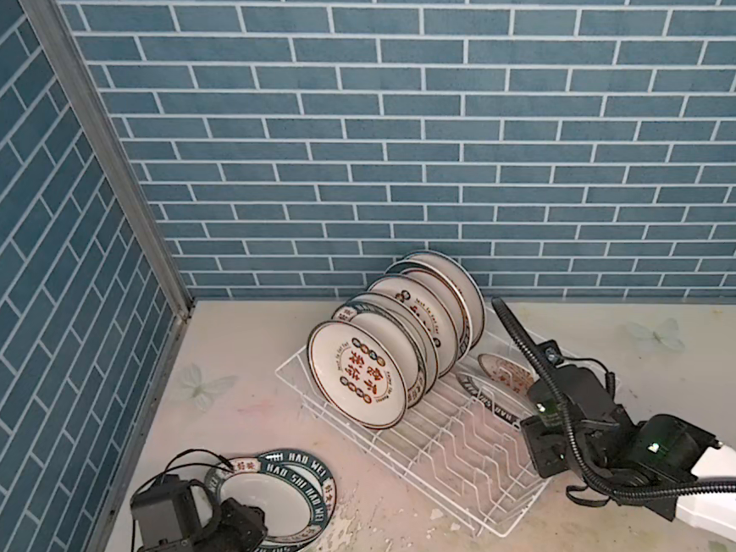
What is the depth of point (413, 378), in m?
0.992
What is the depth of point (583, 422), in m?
0.577
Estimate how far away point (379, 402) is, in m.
1.004
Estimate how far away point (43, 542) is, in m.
0.852
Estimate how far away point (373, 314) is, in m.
0.971
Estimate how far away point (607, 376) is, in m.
0.630
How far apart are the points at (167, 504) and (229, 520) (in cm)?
13.2
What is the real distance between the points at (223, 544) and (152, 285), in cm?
65.0
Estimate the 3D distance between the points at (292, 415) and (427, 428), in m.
0.232
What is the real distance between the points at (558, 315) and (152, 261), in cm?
77.5
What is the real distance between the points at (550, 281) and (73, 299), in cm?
82.1
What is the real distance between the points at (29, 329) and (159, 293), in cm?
39.3
